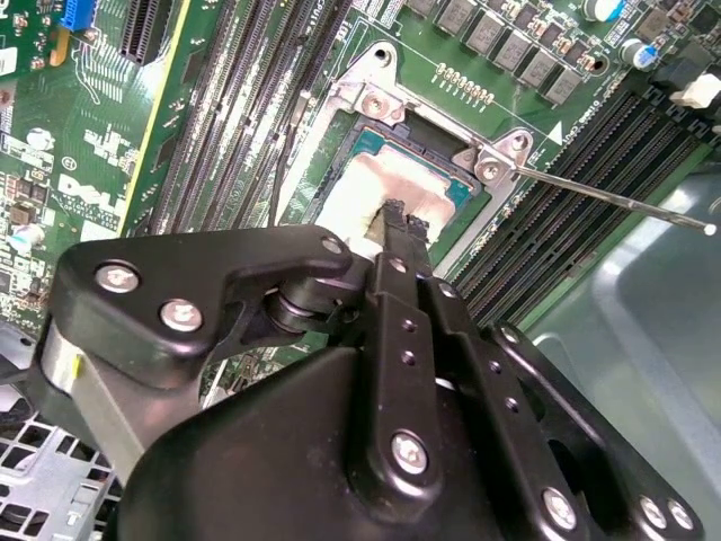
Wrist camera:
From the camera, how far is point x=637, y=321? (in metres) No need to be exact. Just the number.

0.16

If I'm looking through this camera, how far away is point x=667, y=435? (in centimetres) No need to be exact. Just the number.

13

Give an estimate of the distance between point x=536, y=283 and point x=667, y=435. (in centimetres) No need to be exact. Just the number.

7

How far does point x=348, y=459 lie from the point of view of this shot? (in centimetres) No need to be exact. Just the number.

6

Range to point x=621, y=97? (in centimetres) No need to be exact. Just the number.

14

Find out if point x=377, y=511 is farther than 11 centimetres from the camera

no

